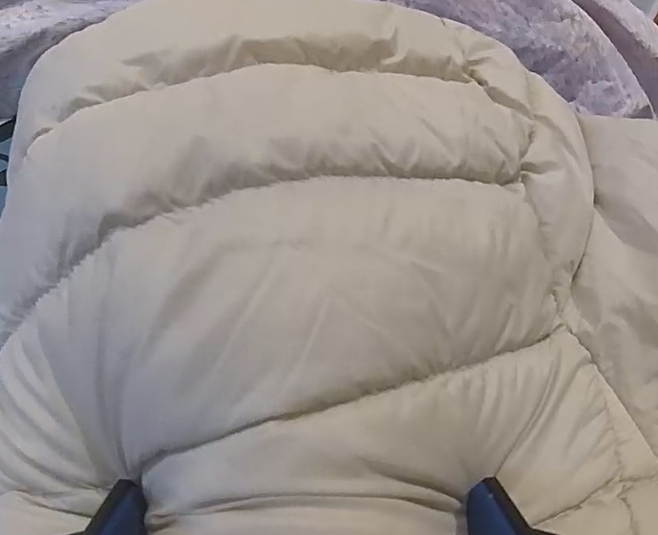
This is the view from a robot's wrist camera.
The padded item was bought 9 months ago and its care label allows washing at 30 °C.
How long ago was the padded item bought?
It was bought 9 months ago.
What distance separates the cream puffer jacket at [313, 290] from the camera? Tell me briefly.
The depth is 94 mm.
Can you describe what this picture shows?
A gripper with two dark fingertips is over a cream, quilted padded item, with pale purple fabric behind it.
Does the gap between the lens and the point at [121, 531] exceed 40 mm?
Yes
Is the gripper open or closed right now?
It is open.
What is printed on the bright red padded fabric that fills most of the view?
The padded fabric is cream rather than red, and it looks plain with no print.
